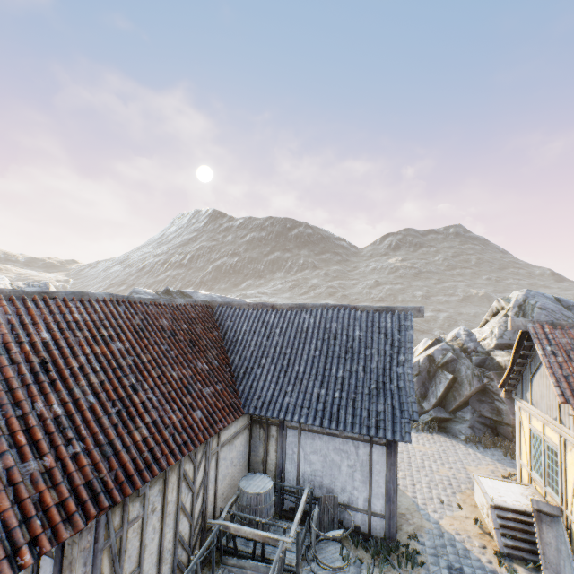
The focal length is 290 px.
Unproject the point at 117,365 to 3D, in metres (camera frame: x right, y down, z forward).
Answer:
(-3.55, 1.64, 5.99)

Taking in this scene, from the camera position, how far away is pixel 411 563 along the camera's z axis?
21.8 ft

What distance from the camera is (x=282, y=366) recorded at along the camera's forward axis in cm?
874

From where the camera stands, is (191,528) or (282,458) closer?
(191,528)

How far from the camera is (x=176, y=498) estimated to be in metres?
5.61

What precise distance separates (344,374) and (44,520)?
256 inches

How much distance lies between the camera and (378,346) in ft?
27.6

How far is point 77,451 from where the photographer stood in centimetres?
425

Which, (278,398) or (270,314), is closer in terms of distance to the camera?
(278,398)

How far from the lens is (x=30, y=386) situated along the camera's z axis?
444cm

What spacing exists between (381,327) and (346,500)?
4809mm

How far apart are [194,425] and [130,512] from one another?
181cm

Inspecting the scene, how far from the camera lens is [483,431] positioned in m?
13.9

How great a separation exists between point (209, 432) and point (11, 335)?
413 centimetres

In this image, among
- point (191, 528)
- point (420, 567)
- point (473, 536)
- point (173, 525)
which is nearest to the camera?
point (173, 525)

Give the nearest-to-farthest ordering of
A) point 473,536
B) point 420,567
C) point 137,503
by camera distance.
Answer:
point 137,503, point 420,567, point 473,536

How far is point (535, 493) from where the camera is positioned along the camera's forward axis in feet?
27.8

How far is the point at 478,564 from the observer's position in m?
6.85

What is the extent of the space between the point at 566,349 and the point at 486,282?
279 feet

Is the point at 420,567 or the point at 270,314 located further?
the point at 270,314

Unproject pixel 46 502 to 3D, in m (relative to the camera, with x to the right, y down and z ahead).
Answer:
(-3.02, 2.70, 3.60)

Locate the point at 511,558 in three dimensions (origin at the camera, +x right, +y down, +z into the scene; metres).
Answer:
(5.53, 6.68, 7.07)

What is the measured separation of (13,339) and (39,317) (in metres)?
0.72
